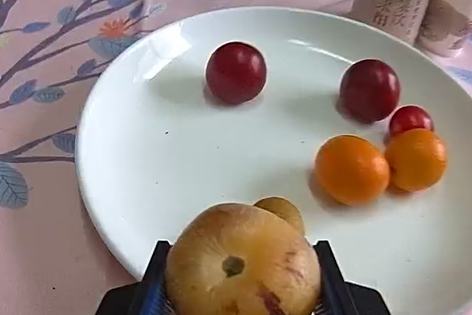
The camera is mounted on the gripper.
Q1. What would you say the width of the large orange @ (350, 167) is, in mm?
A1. About 40 mm.

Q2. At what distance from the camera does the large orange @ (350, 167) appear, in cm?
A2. About 20.8 cm.

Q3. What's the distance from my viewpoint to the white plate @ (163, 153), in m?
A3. About 0.239 m.

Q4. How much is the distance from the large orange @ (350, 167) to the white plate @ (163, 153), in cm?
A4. About 10.6 cm.

